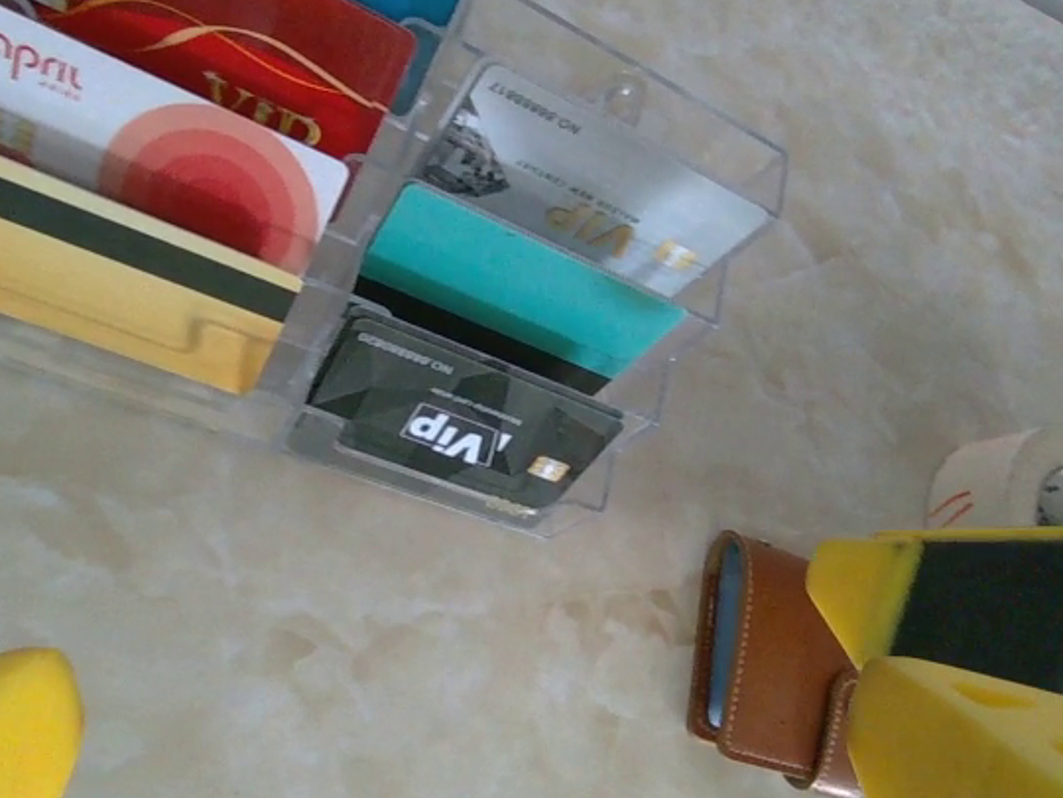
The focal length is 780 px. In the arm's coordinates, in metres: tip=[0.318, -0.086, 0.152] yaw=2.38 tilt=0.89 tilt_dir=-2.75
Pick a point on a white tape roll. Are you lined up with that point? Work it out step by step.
White tape roll: pixel (1036, 477)
Spot straight below the gripper: (237, 683)
Error right in the picture ≈ 0.322 m
Error up in the picture ≈ 0.086 m
Picture right, in the arm's axes = (cos(yaw), sin(yaw)) = (cos(2.38), sin(2.38)) = (-0.724, 0.690)
Picture up, in the arm's axes = (-sin(yaw), cos(yaw)) = (-0.690, -0.724)
Move = error right · picture right + error up · picture up = 0.322 · (-0.724, 0.690) + 0.086 · (-0.690, -0.724) = (-0.292, 0.160) m
Target = tip + move = (0.318, -0.086) + (-0.292, 0.160) = (0.026, 0.074) m
Distance to move = √((-0.292)² + 0.160²) = 0.333 m
Lined up (within 0.02 m)? 0.333 ≥ 0.02, so no
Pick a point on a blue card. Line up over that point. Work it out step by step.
Blue card: pixel (441, 255)
Spot straight below the gripper: (237, 683)
Error right in the picture ≈ 0.030 m
Error up in the picture ≈ 0.108 m
Picture right, in the arm's axes = (cos(yaw), sin(yaw)) = (cos(2.38), sin(2.38)) = (-0.724, 0.690)
Picture up, in the arm's axes = (-sin(yaw), cos(yaw)) = (-0.690, -0.724)
Move = error right · picture right + error up · picture up = 0.030 · (-0.724, 0.690) + 0.108 · (-0.690, -0.724) = (-0.096, -0.057) m
Target = tip + move = (0.318, -0.086) + (-0.096, -0.057) = (0.222, -0.143) m
Distance to move = √((-0.096)² + (-0.057)²) = 0.112 m
Lined up before moving (within 0.02 m)? 0.112 ≥ 0.02, so no
